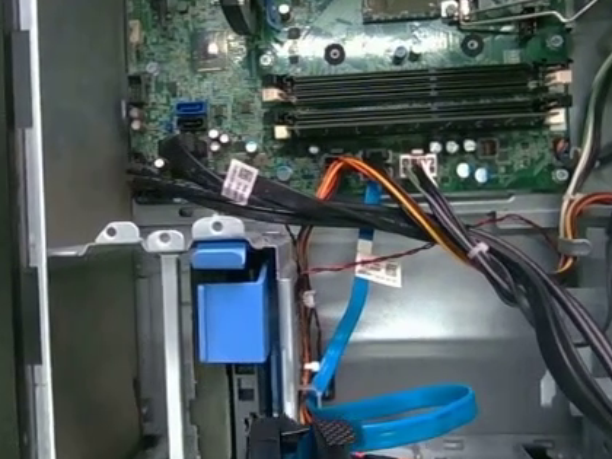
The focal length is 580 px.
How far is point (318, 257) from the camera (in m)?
0.340
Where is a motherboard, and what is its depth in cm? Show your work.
Location: (322, 12)
Endpoints: (128, 29), (567, 29)
Size in the image = 567 - 128 = 439 px
Actual size ≈ 24.3 cm
Distance = focal length · actual size / size in the image = 580 · 24.3 / 439 = 32.1 cm
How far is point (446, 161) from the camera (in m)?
0.314
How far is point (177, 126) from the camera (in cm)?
33.3
